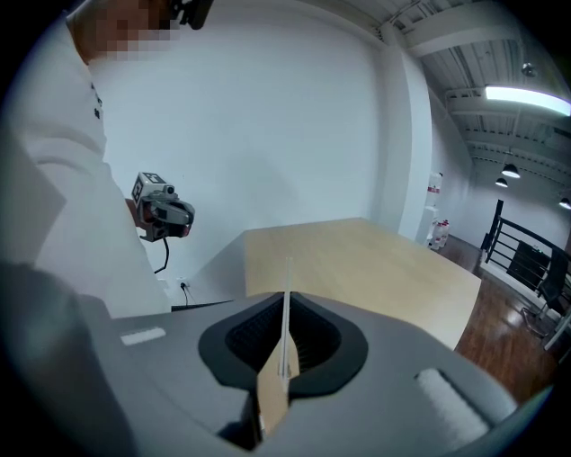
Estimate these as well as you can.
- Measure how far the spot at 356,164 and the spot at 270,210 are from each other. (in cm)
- 79.3 centimetres
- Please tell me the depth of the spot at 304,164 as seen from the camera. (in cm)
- 87.3 centimetres
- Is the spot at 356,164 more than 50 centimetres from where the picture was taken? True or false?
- true
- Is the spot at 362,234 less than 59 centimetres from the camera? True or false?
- false
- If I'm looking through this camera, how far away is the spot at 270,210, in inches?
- 36.6 inches
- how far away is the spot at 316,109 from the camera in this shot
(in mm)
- 745 millimetres
